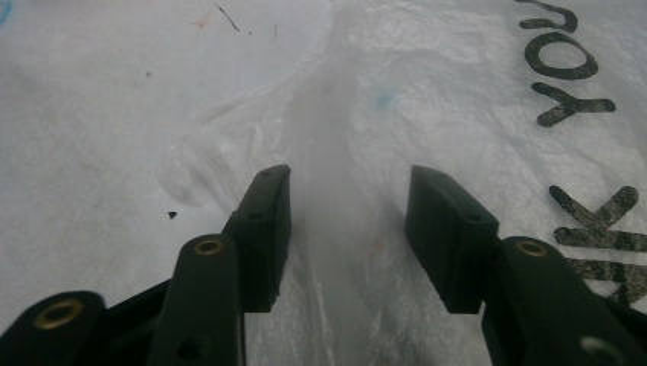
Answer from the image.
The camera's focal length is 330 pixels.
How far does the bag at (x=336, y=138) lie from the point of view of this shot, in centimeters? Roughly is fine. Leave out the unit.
12

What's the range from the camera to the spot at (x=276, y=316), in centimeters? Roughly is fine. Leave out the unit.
10

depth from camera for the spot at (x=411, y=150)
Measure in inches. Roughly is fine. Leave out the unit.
5

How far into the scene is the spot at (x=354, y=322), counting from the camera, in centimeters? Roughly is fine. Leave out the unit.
9

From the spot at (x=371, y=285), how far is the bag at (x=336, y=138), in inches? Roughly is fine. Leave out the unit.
2

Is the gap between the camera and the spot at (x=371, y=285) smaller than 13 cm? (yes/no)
Yes

